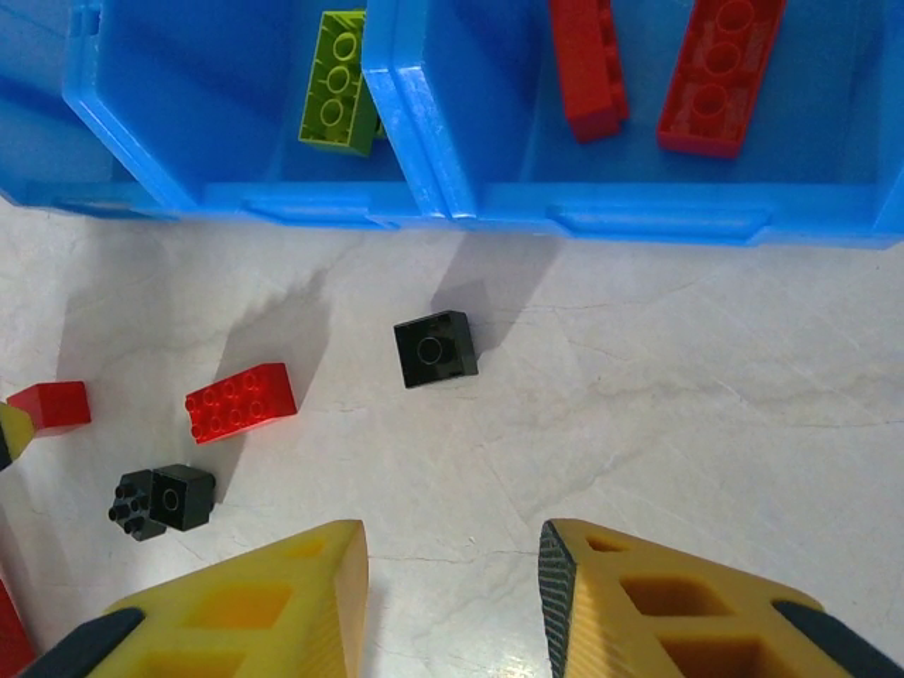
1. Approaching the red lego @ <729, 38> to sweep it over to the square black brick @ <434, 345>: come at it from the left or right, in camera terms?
Right.
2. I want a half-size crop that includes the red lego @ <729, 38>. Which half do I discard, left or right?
Left.
